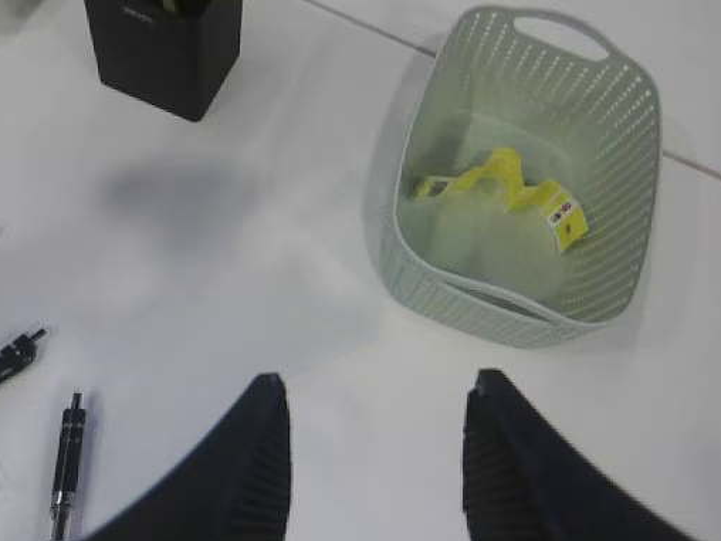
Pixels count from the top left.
what is distance of the basket at (493, 307) to the camera
Answer in mm. Digits only.
=> 383
From where the camera is, is the point at (503, 537) the more distant one compared to the point at (207, 277)? Answer yes or no.
=> No.
Determine the distance from the point at (9, 440) to the basket at (493, 307). Answer in mm. Digits only.
=> 270
How far is it from the point at (215, 181) over to the point at (33, 198), in mm? Digits only.
=> 111
how far between the point at (207, 277) and the point at (224, 81)
Answer in mm. Digits only.
=> 154
What's the distance to the point at (33, 198) from the camera position, in mm? Digits only.
=> 443
distance from camera to the point at (498, 345), in mm? Digits only.
=> 458
